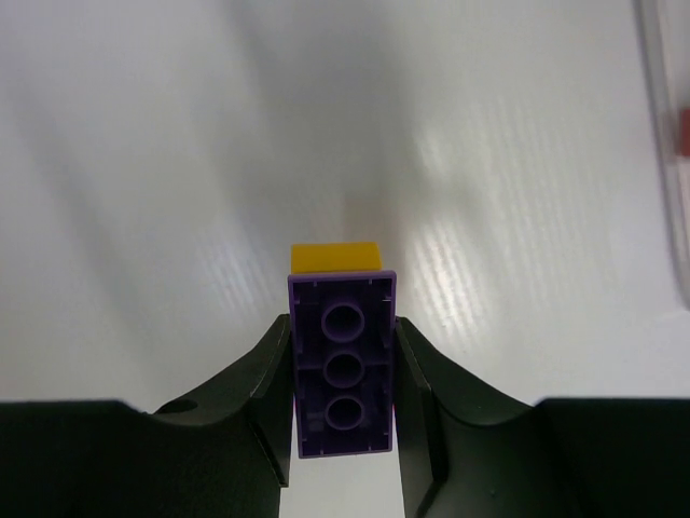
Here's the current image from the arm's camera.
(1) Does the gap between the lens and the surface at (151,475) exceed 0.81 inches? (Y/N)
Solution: Y
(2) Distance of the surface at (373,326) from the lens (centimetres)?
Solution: The surface at (373,326) sits about 13.2 centimetres away.
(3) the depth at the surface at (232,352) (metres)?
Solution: Maybe 0.219 metres.
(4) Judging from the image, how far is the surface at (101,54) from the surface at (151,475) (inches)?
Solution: Estimated: 7.8 inches.
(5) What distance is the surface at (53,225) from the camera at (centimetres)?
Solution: Approximately 20.4 centimetres.
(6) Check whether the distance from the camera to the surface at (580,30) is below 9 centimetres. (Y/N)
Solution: N
